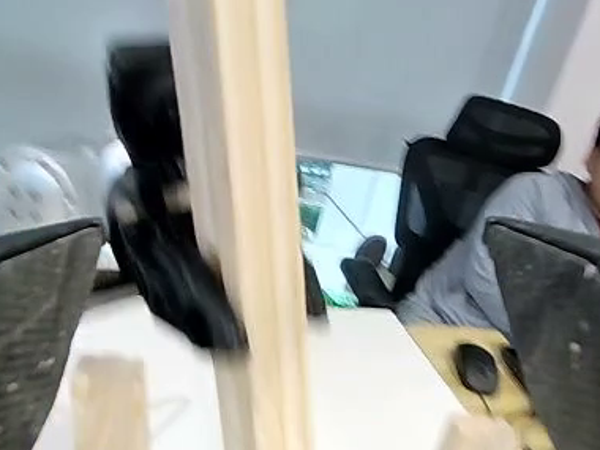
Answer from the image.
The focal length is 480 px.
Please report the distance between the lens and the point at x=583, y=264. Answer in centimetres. Approximately 6.9 centimetres.
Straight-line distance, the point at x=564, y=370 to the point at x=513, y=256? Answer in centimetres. They're about 2.2 centimetres apart.
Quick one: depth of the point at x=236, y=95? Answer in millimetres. Maybe 98 millimetres.
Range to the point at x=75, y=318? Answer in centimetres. Roughly 8.9 centimetres.
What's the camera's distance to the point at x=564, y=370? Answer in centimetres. Looks like 7.3 centimetres.
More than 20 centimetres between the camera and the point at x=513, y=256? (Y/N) N
